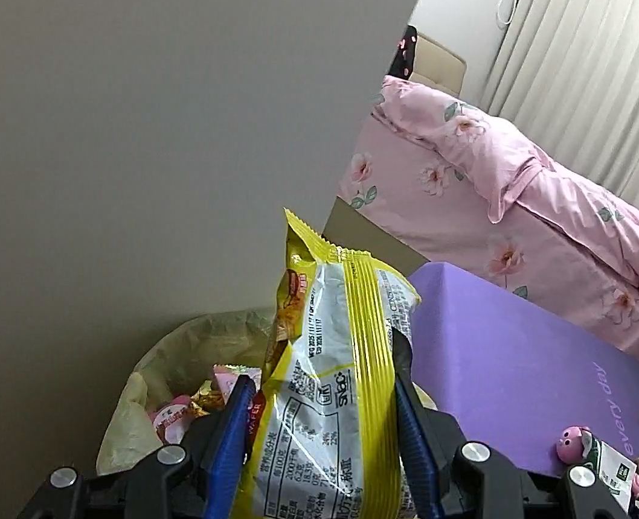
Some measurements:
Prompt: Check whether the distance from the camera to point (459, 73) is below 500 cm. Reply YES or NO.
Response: YES

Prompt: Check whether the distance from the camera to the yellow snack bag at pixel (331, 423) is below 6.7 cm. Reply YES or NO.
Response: NO

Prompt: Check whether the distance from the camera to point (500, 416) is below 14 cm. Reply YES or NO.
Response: NO

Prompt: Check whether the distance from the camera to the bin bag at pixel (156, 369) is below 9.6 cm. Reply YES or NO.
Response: NO

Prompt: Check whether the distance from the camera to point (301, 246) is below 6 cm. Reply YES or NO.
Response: NO

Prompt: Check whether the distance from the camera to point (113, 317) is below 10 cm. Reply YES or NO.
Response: NO

